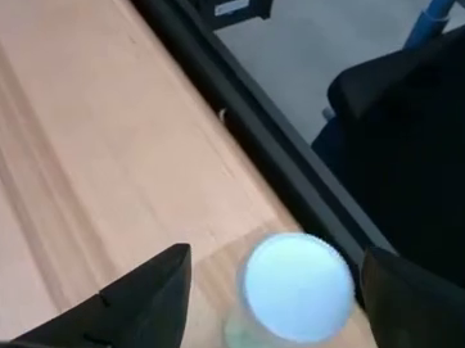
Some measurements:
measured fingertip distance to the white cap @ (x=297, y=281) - 13 mm.
